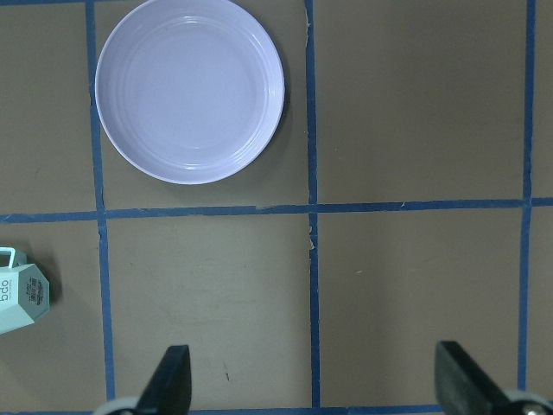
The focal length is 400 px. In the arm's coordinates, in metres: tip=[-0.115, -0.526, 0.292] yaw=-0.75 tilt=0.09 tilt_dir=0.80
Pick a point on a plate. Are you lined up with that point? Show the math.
Plate: at (190, 89)
Where the gripper would land: (291, 253)
Gap right in the image ≈ -0.109 m
Gap up in the image ≈ 0.188 m
Image right, in the arm's axes = (cos(yaw), sin(yaw)) = (cos(-0.75), sin(-0.75)) = (0.732, -0.682)
Image up, in the arm's axes = (-sin(yaw), cos(yaw)) = (0.682, 0.732)
Move = gap right × image right + gap up × image up = -0.109 × (0.732, -0.682) + 0.188 × (0.682, 0.732) = (0.048, 0.212) m
Target = tip + move = (-0.115, -0.526) + (0.048, 0.212) = (-0.067, -0.314) m
Length of the move = √(0.048² + 0.212²) = 0.217 m
Lined up (within 0.02 m)? 0.217 ≥ 0.02, so no
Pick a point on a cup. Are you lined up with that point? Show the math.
Cup: at (19, 298)
Where the gripper would land: (291, 253)
Gap right in the image ≈ -0.282 m
Gap up in the image ≈ -0.033 m
Image right, in the arm's axes = (cos(yaw), sin(yaw)) = (cos(-0.75), sin(-0.75)) = (0.732, -0.682)
Image up, in the arm's axes = (-sin(yaw), cos(yaw)) = (0.682, 0.732)
Move = gap right × image right + gap up × image up = -0.282 × (0.732, -0.682) + (-0.033) × (0.682, 0.732) = (-0.229, 0.168) m
Target = tip + move = (-0.115, -0.526) + (-0.229, 0.168) = (-0.344, -0.358) m
Length of the move = √((-0.229)² + 0.168²) = 0.284 m
Lined up (within 0.02 m)? 0.284 ≥ 0.02, so no
